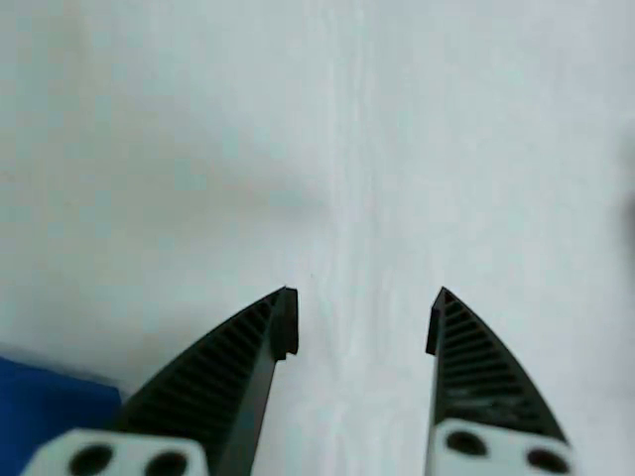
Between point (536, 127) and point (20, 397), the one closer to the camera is point (536, 127).
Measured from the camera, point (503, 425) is 7.9 cm away.
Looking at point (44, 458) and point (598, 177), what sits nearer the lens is point (44, 458).
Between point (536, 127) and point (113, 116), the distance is 16.0 cm.
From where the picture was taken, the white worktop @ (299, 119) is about 17.1 cm away.
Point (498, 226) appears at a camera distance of 17.0 cm.
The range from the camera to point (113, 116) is 17.7 cm.
